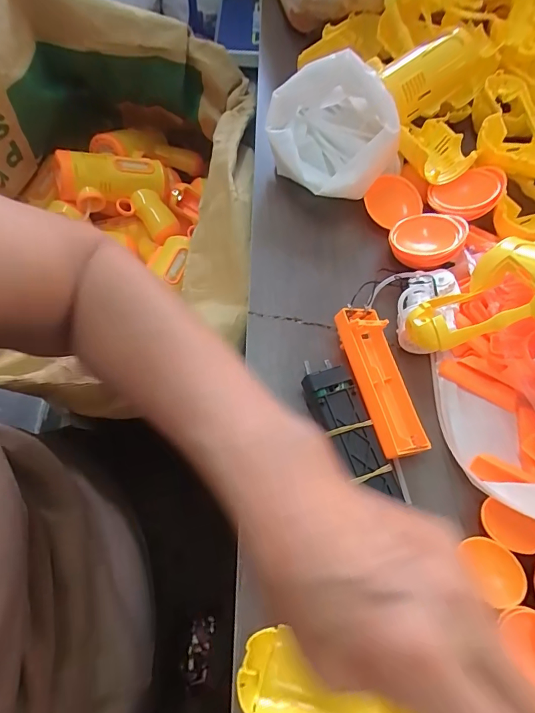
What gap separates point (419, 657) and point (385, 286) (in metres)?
0.276

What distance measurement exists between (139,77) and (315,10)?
23.8 centimetres

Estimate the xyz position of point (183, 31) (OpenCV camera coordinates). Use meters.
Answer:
(-0.104, -0.403, 0.529)

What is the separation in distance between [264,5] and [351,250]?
0.399 metres

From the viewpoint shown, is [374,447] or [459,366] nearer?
[374,447]

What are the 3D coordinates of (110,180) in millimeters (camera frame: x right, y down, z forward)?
(-199, -222, 540)

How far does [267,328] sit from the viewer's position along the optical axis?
334mm

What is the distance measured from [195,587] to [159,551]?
0.064m

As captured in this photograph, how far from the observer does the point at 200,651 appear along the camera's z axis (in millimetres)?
427

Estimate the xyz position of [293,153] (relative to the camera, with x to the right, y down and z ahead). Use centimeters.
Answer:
(2.3, -17.6, 36.9)

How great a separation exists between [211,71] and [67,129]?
0.647 feet

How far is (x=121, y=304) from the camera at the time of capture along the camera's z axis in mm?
234

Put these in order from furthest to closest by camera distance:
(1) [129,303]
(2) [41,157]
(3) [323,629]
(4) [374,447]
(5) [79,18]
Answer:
(2) [41,157]
(5) [79,18]
(4) [374,447]
(1) [129,303]
(3) [323,629]

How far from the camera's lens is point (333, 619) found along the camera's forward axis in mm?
137

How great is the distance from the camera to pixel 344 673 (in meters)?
0.143

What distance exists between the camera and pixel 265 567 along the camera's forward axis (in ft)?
0.511

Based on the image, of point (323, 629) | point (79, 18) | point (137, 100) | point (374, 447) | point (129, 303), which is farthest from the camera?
point (137, 100)

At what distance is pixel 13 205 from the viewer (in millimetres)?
229

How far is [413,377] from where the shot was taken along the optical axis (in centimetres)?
33.0

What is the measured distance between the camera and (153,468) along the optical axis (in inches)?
15.80

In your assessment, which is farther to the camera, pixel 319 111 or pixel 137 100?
pixel 137 100

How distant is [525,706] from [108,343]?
0.731 feet

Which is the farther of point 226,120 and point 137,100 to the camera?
point 137,100
